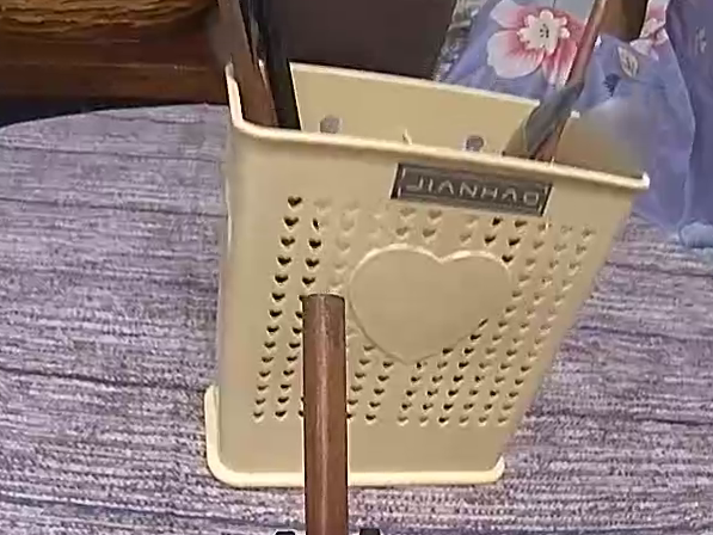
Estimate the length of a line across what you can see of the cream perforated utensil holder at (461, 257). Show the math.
Actual span ≈ 16.4 cm
Edges: (411, 482), (441, 84)
Apparent span = sqrt((441 - 411)^2 + (482 - 84)^2) = 399 px
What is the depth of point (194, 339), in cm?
36.2
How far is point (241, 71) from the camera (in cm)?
22.4
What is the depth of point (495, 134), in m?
0.277
